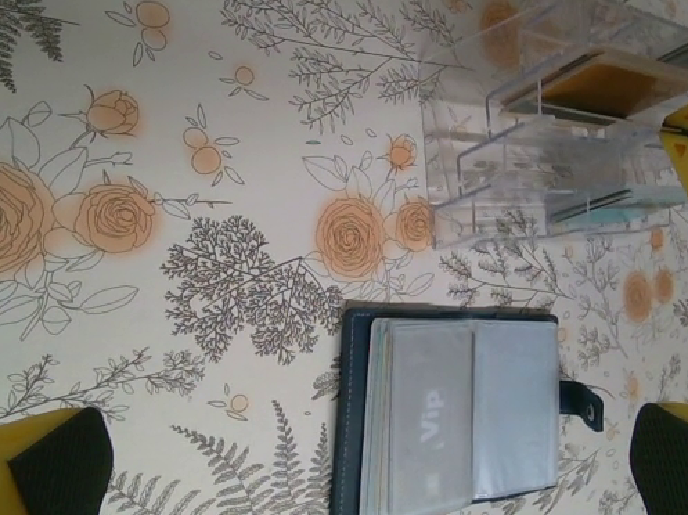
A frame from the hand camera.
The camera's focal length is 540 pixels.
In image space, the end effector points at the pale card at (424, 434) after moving down.
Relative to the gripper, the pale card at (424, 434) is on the right.
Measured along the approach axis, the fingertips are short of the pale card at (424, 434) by 0.13 m.
